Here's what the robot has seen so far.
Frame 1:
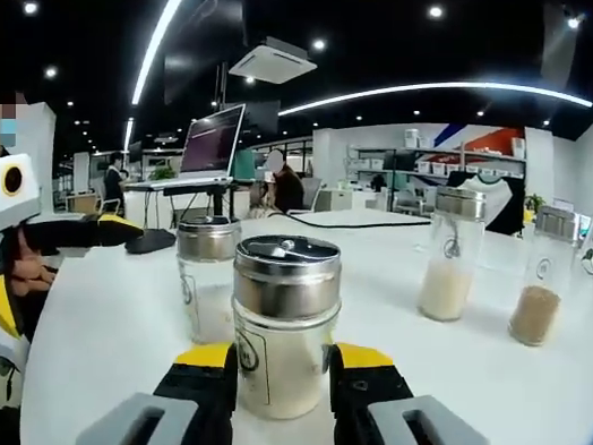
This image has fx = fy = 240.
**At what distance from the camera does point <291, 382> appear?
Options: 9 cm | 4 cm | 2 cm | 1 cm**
9 cm

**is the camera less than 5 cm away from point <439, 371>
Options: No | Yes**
No

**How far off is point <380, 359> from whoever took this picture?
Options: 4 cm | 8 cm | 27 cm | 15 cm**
8 cm

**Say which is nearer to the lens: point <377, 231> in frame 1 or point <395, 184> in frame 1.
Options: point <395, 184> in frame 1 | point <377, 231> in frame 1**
point <377, 231> in frame 1

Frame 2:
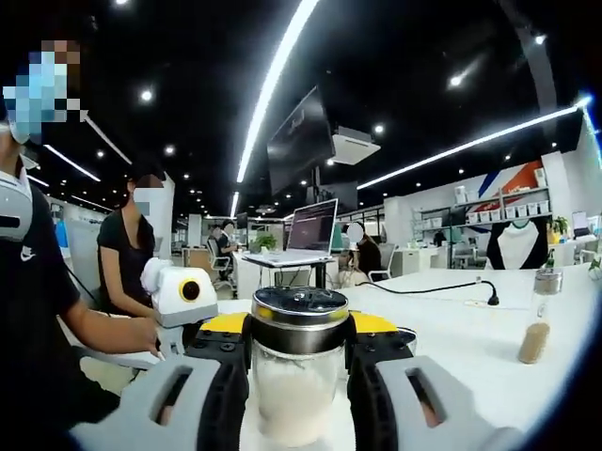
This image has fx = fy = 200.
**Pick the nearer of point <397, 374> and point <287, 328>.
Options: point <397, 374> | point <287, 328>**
point <397, 374>

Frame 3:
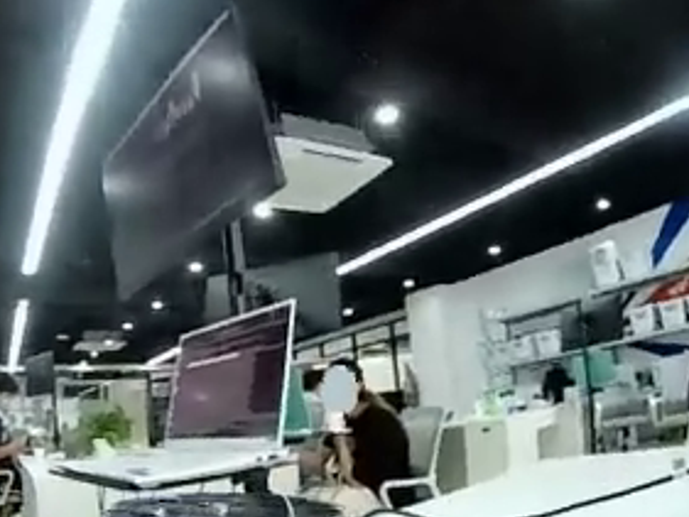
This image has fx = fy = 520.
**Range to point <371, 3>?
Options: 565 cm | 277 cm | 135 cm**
277 cm

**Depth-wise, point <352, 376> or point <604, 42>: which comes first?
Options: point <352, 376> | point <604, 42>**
point <352, 376>

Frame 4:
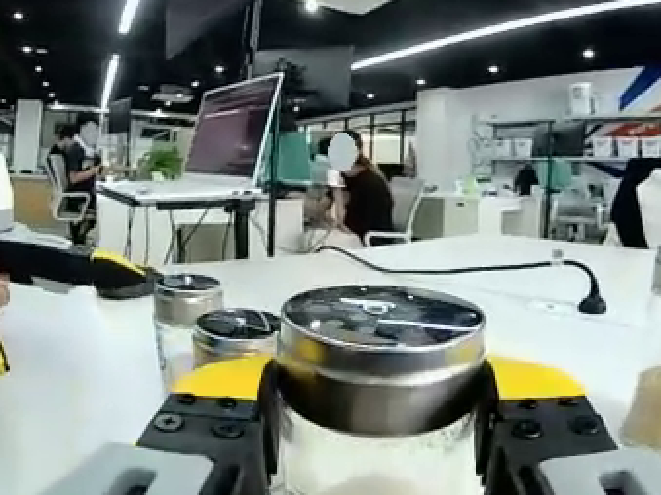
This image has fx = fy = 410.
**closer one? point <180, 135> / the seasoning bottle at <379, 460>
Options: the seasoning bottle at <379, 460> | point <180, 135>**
the seasoning bottle at <379, 460>

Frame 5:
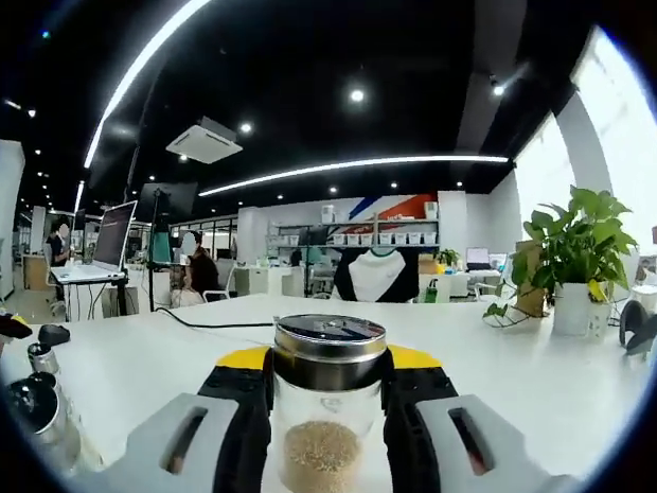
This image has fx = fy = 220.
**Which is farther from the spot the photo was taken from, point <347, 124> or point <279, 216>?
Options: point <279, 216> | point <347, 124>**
point <279, 216>

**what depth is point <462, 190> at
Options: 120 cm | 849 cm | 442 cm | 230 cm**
442 cm

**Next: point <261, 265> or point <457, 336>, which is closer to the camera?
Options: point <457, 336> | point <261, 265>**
point <457, 336>

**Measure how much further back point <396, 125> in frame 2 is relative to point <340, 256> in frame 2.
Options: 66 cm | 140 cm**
66 cm

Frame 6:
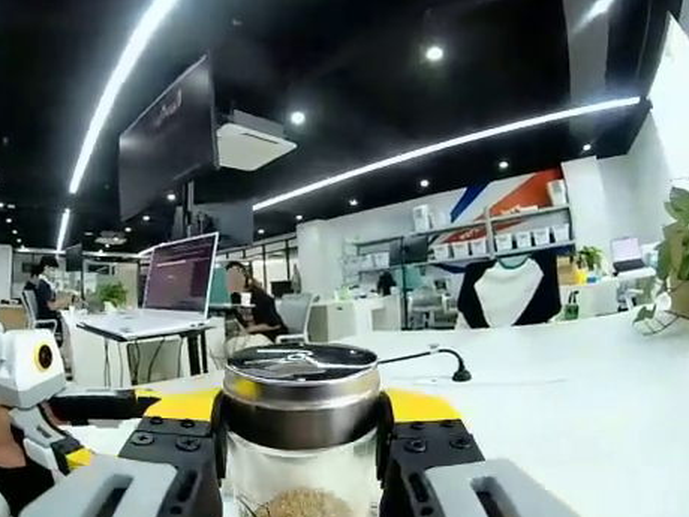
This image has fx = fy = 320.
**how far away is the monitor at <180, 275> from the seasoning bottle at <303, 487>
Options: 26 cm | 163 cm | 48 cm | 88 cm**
88 cm

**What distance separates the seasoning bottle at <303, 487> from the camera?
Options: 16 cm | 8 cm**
8 cm

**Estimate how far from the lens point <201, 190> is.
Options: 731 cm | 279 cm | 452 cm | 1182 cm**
452 cm

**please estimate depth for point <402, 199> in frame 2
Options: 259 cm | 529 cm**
529 cm

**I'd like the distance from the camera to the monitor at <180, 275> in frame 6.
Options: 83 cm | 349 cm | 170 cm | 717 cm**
83 cm

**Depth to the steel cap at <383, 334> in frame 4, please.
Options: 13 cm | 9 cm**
9 cm

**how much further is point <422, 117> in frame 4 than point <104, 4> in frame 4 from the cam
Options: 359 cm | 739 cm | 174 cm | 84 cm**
174 cm

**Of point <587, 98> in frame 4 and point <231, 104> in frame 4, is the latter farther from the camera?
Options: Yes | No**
No

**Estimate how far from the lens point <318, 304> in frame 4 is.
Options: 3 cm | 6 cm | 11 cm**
11 cm

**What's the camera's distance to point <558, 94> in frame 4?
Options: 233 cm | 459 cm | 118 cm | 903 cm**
459 cm

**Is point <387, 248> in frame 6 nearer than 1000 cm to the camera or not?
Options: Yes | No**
Yes

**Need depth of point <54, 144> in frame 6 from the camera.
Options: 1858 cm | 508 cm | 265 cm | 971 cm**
265 cm

